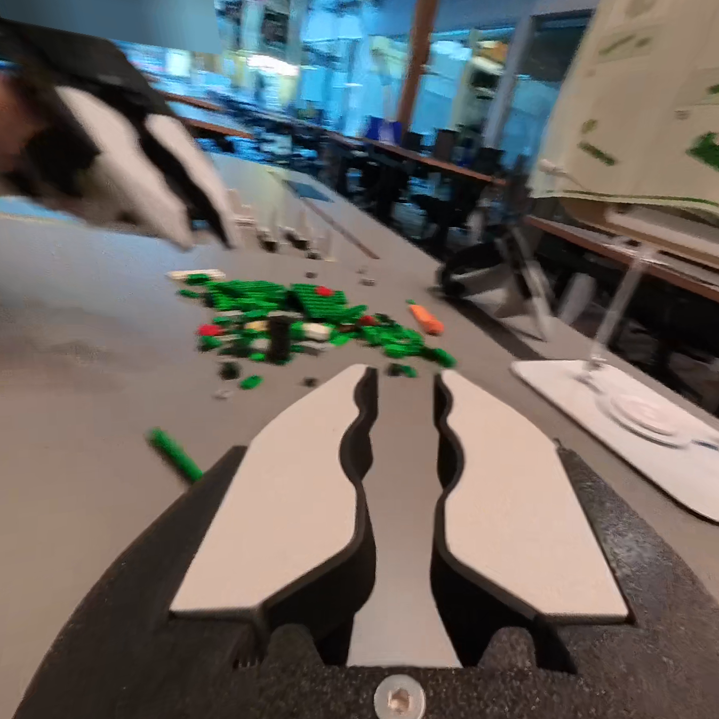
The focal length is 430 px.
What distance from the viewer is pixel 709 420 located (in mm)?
411

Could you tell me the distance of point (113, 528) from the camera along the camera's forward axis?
0.19 meters

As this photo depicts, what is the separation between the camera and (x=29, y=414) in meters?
0.24

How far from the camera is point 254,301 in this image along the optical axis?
41.3 centimetres

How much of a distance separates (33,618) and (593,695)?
18.0 cm

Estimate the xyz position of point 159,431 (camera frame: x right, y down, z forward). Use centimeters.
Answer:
(-10.3, 4.1, 23.5)

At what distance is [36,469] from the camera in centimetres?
20.7

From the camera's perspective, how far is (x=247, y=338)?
359 millimetres

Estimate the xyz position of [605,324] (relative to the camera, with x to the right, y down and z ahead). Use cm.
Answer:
(24.0, -3.2, 39.8)

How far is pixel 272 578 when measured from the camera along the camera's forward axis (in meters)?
0.07

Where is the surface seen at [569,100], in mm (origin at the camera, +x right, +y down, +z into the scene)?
(188, -224, 387)

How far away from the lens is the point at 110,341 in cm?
31.9

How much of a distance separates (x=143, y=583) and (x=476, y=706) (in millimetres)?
52

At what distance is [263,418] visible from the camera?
273mm
